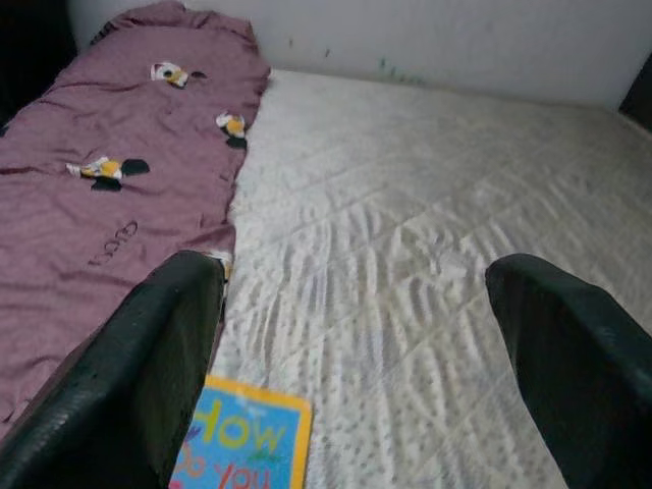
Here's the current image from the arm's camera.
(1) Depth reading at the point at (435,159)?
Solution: Approx. 968 mm
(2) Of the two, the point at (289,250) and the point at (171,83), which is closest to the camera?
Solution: The point at (289,250)
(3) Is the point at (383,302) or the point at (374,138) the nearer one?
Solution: The point at (383,302)
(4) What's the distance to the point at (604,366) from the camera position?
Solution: Approx. 63 mm
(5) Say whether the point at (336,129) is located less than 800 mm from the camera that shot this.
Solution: No
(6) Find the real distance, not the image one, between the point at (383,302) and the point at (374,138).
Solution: Approx. 536 mm
